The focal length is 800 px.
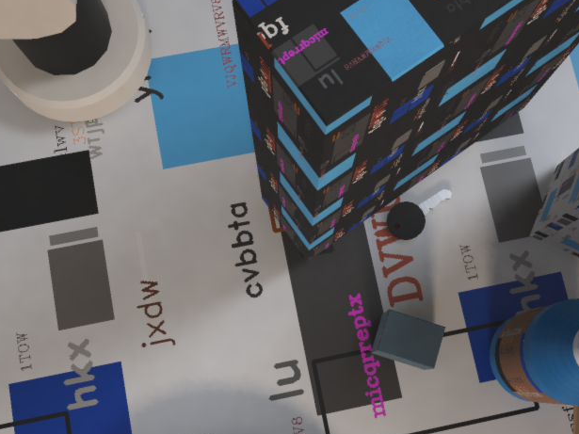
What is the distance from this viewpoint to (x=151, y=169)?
1.851 ft

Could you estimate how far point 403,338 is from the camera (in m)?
0.502

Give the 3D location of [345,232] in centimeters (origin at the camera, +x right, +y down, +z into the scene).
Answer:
(3.8, 1.0, 54.4)

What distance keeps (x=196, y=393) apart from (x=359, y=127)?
297 mm

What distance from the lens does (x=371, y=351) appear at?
1.764 feet

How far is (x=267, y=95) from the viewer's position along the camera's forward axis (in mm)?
315

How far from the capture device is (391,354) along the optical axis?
500mm

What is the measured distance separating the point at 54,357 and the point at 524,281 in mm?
322

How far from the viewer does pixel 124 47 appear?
0.545 m

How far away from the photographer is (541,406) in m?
0.531

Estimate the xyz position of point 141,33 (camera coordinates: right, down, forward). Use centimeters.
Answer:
(-10.1, -12.5, 54.9)

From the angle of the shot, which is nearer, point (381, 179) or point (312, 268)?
point (381, 179)

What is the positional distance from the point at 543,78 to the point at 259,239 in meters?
0.215

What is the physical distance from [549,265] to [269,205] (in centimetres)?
19.8

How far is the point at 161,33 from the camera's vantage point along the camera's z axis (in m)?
0.585
